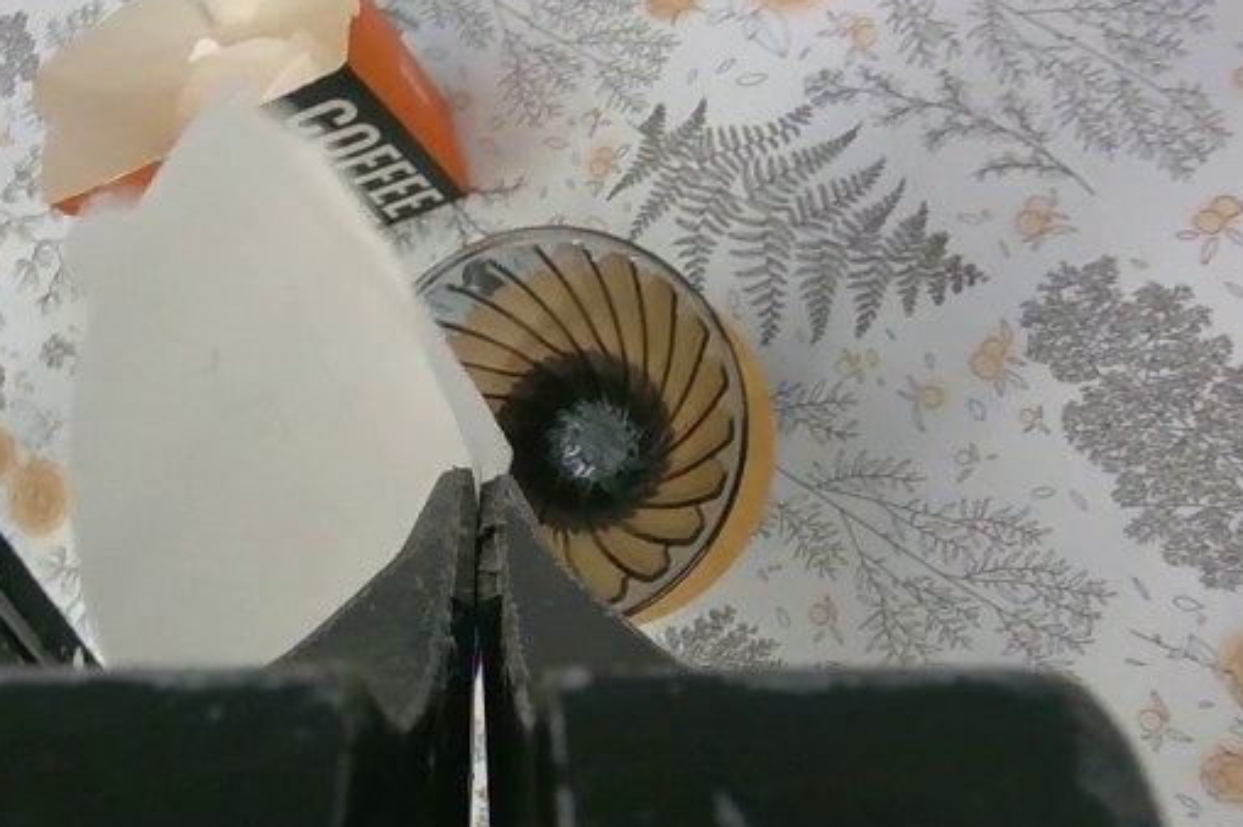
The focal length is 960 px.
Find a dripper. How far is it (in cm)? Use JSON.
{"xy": [654, 343], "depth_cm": 28.1}
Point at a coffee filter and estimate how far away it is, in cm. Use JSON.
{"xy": [238, 407], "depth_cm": 18.0}
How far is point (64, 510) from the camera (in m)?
0.494
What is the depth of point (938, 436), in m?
0.377
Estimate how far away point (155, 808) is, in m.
0.031
